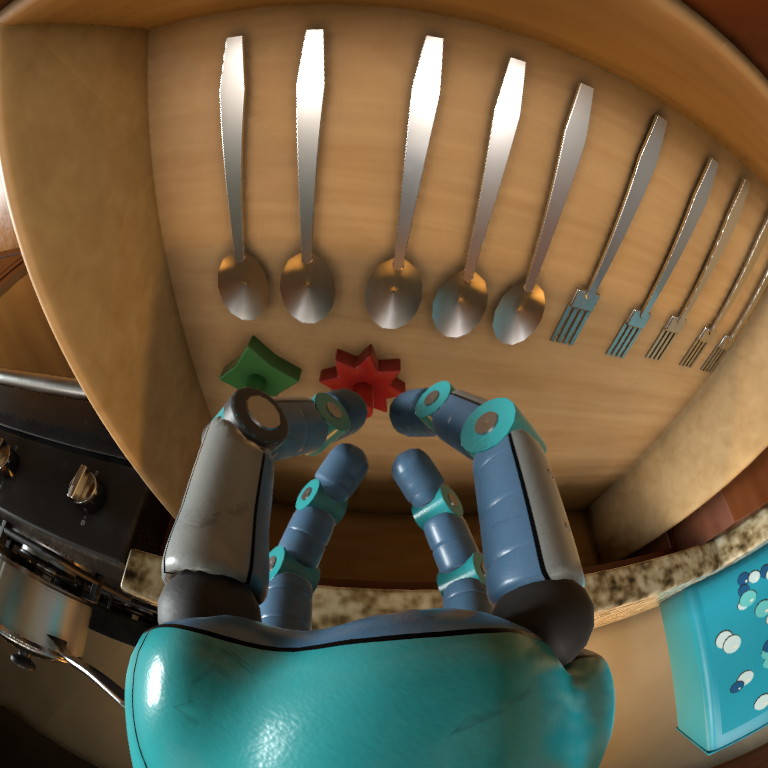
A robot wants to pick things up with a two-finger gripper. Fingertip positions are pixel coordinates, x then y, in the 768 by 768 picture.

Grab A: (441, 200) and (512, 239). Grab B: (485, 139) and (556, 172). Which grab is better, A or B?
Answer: A

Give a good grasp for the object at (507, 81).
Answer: [[455, 201], [506, 216]]

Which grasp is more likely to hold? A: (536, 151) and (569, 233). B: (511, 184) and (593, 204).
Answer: B

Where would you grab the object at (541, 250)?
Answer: [[523, 220], [568, 228]]

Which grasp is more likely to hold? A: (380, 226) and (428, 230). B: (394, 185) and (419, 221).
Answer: A

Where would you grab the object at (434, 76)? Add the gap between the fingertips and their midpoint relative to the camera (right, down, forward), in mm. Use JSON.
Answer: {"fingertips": [[371, 214], [440, 217]], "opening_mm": 41, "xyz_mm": [13, -100, 194]}

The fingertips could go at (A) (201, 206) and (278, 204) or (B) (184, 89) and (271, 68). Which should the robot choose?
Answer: A

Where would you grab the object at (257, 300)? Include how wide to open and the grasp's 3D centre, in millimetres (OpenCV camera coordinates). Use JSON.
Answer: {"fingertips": [[214, 192], [264, 186]], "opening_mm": 34, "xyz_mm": [-87, -117, 178]}

